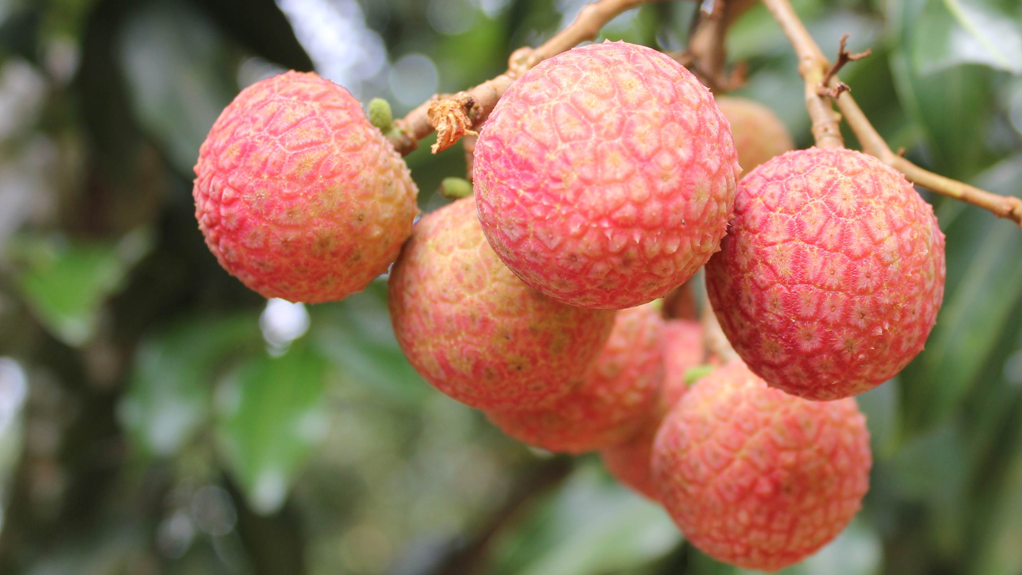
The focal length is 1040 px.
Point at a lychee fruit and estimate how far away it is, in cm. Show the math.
Pixel: (605, 175)
Edge pixels: (548, 294), (662, 54)
Apparent span = √((662 − 548)² + (294 − 54)²) = 266 px
Actual span ≈ 3.4 cm
Distance = focal length × actual span / apparent span = 1040 × 3.4 / 266 = 13.3 cm
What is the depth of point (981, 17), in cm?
19.5
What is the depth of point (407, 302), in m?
0.16
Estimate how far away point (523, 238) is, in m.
0.14
